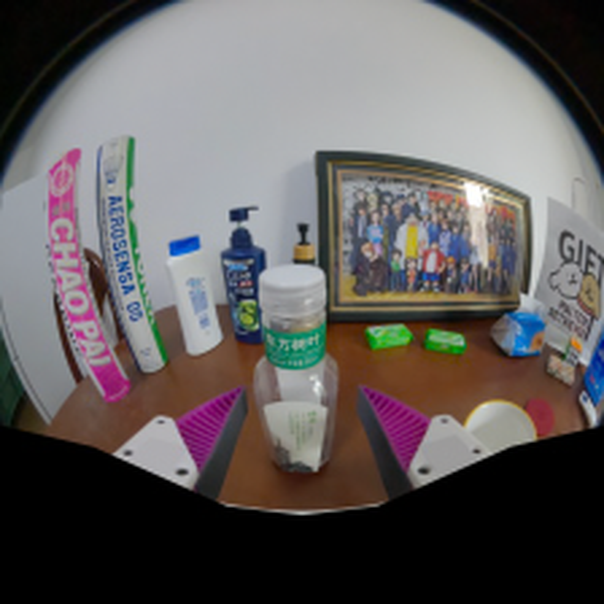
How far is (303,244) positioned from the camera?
0.375m

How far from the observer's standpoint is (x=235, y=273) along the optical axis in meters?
0.357

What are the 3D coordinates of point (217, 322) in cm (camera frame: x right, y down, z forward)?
(-15.7, 3.9, 40.6)

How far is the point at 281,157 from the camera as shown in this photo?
439 millimetres

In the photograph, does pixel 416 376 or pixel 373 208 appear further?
pixel 373 208

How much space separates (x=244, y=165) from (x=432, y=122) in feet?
1.529

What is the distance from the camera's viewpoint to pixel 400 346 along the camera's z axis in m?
0.390

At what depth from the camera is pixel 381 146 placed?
41.4cm

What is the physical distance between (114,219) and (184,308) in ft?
0.602

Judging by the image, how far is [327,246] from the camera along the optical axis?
431mm

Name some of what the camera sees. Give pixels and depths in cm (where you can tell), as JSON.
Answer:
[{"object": "white bottle", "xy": [195, 292], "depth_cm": 34.7}, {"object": "brown table", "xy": [190, 384], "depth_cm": 31.2}, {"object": "clear plastic bottle", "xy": [295, 373]}, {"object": "blue pump bottle", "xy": [244, 276], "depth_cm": 35.8}]

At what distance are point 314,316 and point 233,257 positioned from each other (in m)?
0.258

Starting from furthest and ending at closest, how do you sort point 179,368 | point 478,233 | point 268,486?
point 478,233, point 179,368, point 268,486

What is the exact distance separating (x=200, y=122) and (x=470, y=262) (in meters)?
0.712

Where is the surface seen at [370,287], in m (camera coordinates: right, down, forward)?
(0.134, -0.027, 0.458)

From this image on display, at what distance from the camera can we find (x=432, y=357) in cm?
35.5

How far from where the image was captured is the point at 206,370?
0.344 meters

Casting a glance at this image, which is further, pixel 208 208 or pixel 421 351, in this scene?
pixel 208 208
